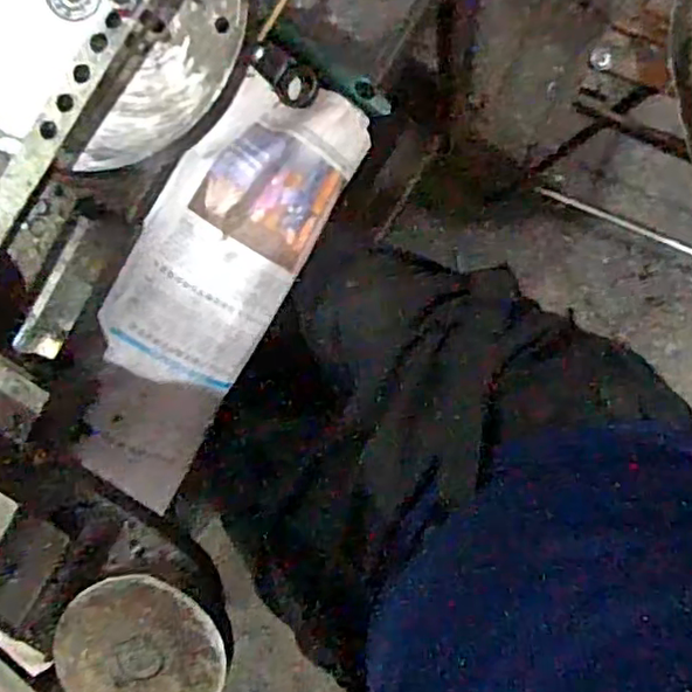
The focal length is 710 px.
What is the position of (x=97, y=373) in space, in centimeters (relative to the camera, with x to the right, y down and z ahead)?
(-18.9, 2.2, 55.0)

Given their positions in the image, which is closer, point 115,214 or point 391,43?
point 115,214

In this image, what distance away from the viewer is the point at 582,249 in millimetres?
1230

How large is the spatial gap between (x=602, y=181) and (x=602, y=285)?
7.20 inches

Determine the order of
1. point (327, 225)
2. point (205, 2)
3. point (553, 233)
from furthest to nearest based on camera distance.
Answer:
point (553, 233) → point (327, 225) → point (205, 2)

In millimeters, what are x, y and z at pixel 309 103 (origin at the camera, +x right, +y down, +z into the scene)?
(-26, -178, 537)

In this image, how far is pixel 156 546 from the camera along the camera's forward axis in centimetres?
43.1

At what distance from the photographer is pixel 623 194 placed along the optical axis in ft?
3.83

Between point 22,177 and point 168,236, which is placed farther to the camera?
point 168,236

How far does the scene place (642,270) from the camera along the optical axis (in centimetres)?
122.5

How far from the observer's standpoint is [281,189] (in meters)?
0.52

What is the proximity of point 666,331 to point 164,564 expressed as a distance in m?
1.07

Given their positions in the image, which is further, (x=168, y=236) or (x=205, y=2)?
(x=168, y=236)

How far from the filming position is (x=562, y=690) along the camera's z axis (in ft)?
1.36

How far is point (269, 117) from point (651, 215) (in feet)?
2.81

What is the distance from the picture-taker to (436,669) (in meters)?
0.45

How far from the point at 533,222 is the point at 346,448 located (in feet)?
2.56

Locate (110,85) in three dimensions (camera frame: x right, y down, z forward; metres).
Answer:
(-0.129, -0.142, 0.407)

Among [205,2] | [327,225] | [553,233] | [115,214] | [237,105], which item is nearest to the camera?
[205,2]

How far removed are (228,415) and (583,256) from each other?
845mm

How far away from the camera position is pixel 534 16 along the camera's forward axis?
3.988 feet

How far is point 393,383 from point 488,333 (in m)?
0.08

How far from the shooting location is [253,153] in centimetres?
50.9
